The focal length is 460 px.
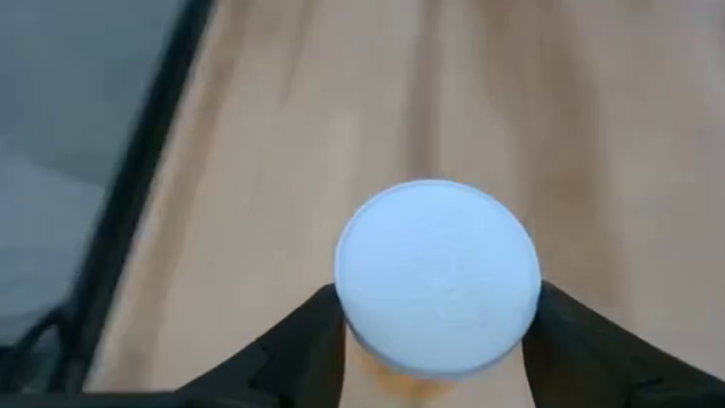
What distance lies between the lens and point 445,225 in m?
0.096

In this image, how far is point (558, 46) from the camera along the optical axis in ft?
0.901

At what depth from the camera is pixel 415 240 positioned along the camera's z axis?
0.095m

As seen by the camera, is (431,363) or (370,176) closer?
(431,363)

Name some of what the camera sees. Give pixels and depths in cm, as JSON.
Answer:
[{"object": "wide white cap", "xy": [439, 275], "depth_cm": 9.1}]

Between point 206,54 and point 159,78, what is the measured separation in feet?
0.101

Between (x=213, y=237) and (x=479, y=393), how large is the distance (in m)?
0.141

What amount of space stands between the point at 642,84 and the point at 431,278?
0.783 feet

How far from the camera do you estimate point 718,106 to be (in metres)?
0.249

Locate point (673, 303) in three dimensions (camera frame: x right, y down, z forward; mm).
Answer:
(140, 45, 198)

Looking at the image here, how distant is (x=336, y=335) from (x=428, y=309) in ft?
0.068

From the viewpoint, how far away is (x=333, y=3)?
0.980 ft

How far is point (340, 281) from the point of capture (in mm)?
94

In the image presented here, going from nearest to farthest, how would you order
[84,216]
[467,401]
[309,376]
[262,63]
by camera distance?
1. [309,376]
2. [467,401]
3. [262,63]
4. [84,216]

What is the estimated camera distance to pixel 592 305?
19.9 cm

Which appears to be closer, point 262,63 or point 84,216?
point 262,63

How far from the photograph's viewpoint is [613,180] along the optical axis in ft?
0.752

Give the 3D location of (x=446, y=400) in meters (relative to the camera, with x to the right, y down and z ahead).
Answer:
(0.035, 0.080, 0.183)
